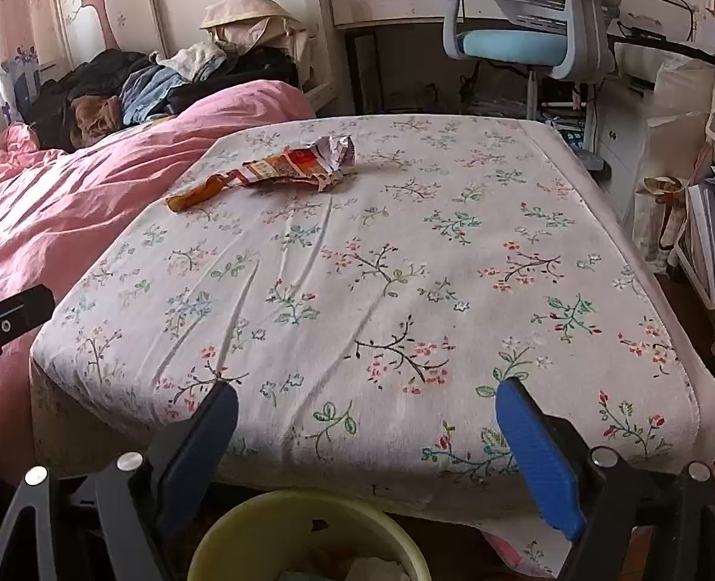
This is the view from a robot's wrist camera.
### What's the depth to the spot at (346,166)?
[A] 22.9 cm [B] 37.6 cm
B

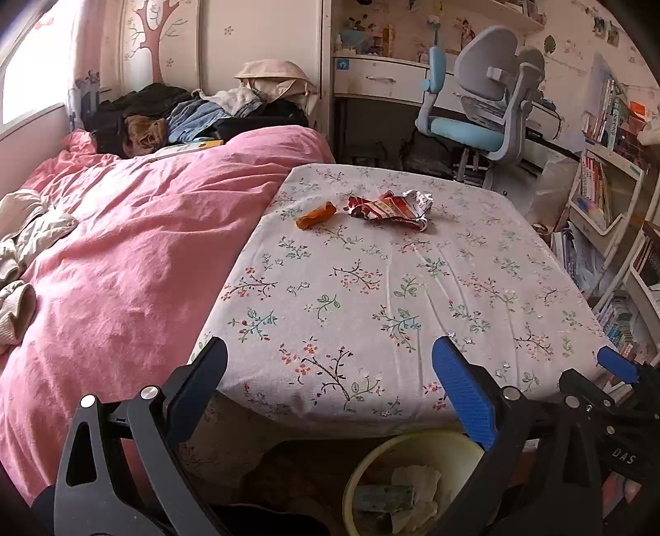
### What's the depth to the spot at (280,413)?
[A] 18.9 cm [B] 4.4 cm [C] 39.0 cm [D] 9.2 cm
A

